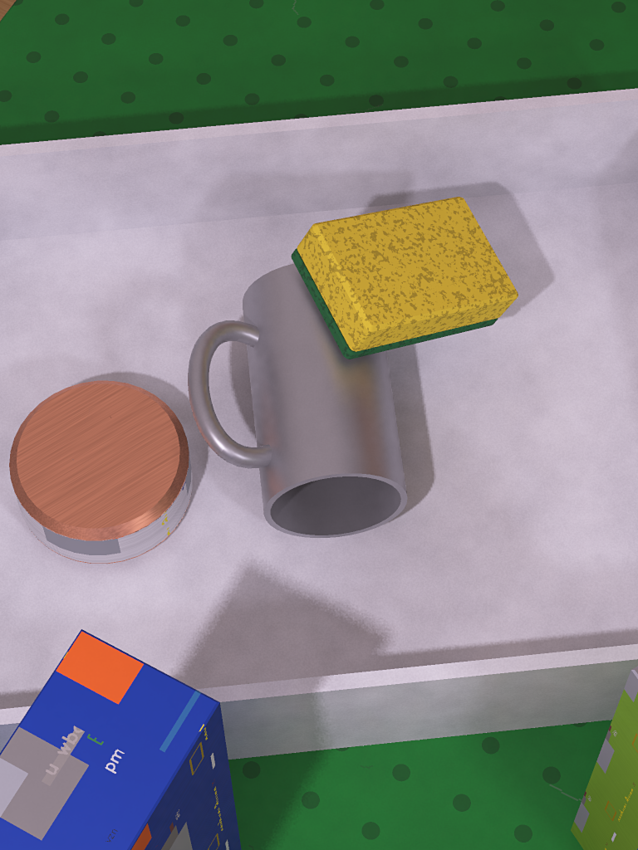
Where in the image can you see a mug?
(306,415)

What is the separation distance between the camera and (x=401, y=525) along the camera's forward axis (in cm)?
92.9

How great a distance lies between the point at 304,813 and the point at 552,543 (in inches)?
6.97

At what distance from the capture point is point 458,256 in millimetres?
921

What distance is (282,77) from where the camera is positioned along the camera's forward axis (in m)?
1.06

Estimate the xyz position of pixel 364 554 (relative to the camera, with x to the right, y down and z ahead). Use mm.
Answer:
(22, 62, 922)

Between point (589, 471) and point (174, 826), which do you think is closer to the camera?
point (174, 826)

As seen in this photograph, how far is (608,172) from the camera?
101.3cm

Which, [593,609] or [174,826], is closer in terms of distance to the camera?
[174,826]

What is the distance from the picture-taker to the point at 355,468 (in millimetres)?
870

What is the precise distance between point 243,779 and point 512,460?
0.21m

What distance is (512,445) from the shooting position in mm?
950

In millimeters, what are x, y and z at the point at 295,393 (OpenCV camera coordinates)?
(-11, -14, 891)

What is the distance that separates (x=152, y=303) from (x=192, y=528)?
5.12 inches

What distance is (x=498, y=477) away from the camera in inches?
37.05

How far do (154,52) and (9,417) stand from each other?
0.24 meters

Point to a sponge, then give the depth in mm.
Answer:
(403, 276), 900 mm

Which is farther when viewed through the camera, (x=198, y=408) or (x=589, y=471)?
(x=589, y=471)

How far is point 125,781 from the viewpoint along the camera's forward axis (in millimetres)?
669
